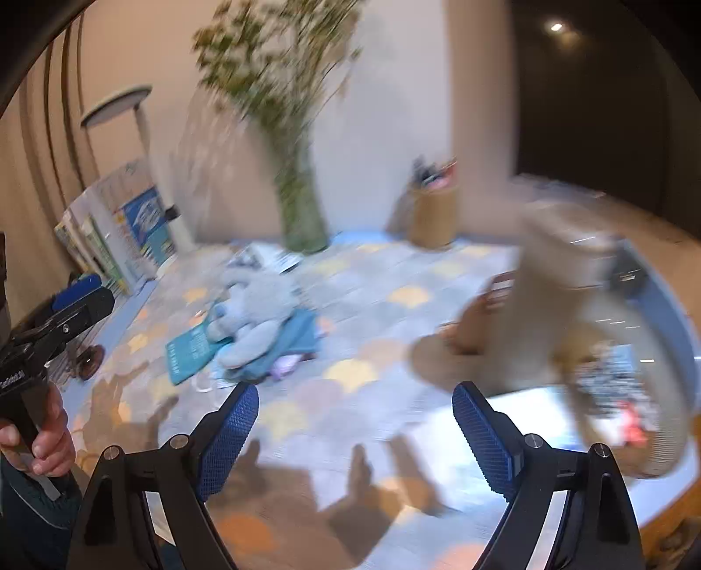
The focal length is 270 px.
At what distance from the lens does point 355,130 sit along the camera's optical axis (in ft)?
1.369

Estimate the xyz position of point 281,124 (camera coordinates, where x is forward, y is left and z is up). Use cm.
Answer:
(35.7, 11.8, 30.6)

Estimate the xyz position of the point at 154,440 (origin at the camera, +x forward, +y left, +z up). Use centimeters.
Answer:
(24.4, 25.1, -16.4)

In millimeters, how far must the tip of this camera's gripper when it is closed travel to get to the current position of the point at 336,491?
151

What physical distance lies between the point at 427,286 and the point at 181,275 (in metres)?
0.496

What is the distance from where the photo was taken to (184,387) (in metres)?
0.304

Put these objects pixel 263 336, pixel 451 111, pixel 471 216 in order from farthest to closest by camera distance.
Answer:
pixel 471 216 > pixel 451 111 > pixel 263 336

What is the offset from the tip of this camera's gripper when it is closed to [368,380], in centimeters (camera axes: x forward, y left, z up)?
(16.5, -1.6, -4.1)

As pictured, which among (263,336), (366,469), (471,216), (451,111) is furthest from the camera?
(471,216)

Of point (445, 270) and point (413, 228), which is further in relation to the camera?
point (413, 228)

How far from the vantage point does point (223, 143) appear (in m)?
0.447

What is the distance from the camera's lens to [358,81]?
1.145 ft

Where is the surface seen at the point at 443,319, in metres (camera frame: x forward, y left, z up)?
(0.347, -0.120, -0.011)

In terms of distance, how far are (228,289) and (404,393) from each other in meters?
0.266

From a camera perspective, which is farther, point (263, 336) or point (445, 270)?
point (445, 270)

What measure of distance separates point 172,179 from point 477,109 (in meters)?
0.696

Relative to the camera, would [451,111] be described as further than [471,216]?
No

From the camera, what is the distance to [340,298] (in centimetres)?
40.0

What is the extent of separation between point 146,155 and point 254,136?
0.334m

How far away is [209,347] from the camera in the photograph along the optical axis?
1.127 feet

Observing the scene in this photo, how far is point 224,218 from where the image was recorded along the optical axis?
57.8 cm

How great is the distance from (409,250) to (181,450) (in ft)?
1.520

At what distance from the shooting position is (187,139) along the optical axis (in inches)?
17.12

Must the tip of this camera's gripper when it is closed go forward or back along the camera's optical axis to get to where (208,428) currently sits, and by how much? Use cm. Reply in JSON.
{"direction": "back", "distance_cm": 5.5}

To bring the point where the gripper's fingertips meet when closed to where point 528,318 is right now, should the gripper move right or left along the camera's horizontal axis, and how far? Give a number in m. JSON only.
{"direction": "right", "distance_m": 0.127}

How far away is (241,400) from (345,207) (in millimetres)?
507

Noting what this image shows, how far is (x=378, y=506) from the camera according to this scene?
193 millimetres
